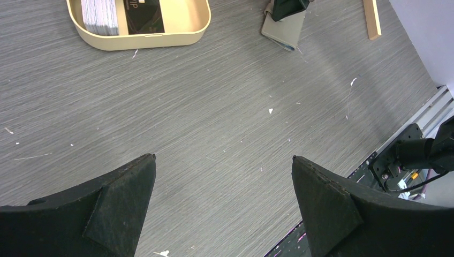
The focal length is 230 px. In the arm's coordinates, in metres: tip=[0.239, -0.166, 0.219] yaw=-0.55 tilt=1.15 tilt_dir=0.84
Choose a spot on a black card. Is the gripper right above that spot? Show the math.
Black card: pixel (144, 15)
Spot straight below the gripper: (174, 173)
Error right in the image: about -0.061 m
Error up in the image: about 0.228 m
Image right, in the arm's axes = (cos(yaw), sin(yaw)) = (cos(-0.55), sin(-0.55)) = (0.853, -0.523)
Image up, in the arm's axes = (-sin(yaw), cos(yaw)) = (0.523, 0.853)
Move = error right * image right + error up * image up = -0.061 * (0.853, -0.523) + 0.228 * (0.523, 0.853) = (0.067, 0.226) m
New position = tip + move = (0.239, -0.166) + (0.067, 0.226) = (0.306, 0.060) m
Length of the move = sqrt(0.067^2 + 0.226^2) = 0.236 m
Lined up (within 0.02 m)? 0.236 >= 0.02, so no
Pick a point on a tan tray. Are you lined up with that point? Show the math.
Tan tray: pixel (186, 13)
Spot straight below the gripper: (174, 173)
Error right in the image: about 0.002 m
Error up in the image: about 0.255 m
Image right, in the arm's axes = (cos(yaw), sin(yaw)) = (cos(-0.55), sin(-0.55)) = (0.853, -0.523)
Image up, in the arm's axes = (-sin(yaw), cos(yaw)) = (0.523, 0.853)
Move = error right * image right + error up * image up = 0.002 * (0.853, -0.523) + 0.255 * (0.523, 0.853) = (0.135, 0.216) m
New position = tip + move = (0.239, -0.166) + (0.135, 0.216) = (0.374, 0.050) m
Length of the move = sqrt(0.135^2 + 0.216^2) = 0.255 m
Lined up (within 0.02 m)? 0.255 >= 0.02, so no
